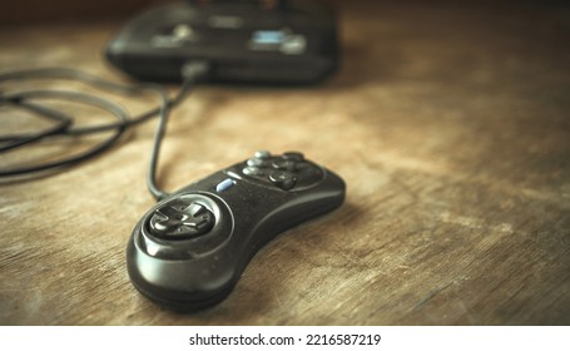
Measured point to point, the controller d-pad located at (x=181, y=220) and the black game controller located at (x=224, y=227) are 2.2 cm apart.
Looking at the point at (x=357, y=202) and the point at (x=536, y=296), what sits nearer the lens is the point at (x=536, y=296).
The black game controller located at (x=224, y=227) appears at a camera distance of 39.0 cm.
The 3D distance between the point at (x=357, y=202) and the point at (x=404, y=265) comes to 7.0 cm.
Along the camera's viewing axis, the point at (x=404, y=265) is 41.0 cm out.
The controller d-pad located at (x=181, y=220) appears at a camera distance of 38.8 cm.
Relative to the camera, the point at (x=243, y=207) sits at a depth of 41.0 cm.
